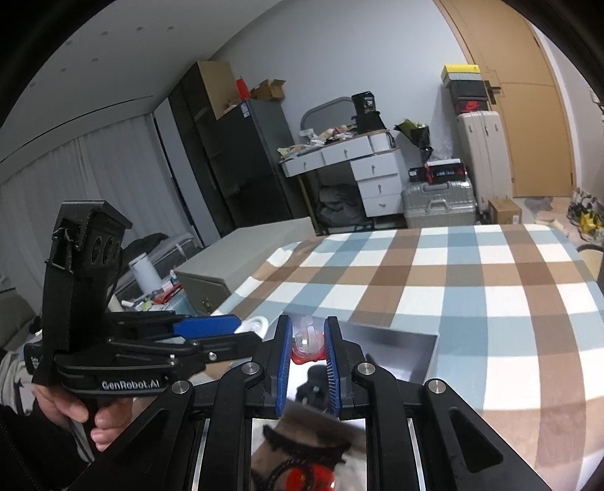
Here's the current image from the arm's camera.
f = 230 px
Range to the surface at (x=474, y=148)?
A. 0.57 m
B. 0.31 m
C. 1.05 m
C
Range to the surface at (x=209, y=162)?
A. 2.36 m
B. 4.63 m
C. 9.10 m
A
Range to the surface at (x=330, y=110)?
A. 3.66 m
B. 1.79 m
B
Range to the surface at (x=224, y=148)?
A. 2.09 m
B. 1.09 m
A
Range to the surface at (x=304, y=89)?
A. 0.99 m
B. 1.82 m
B
